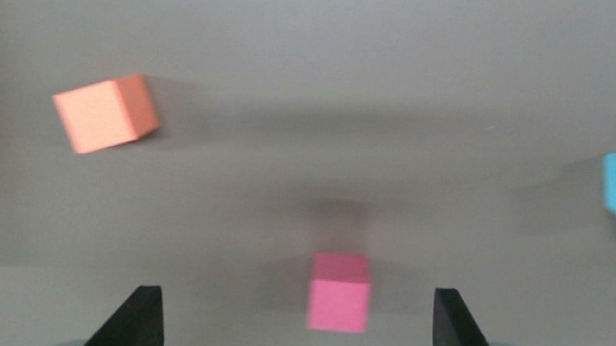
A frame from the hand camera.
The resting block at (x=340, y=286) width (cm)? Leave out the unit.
6.3
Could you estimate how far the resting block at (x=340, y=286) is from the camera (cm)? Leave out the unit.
47.5
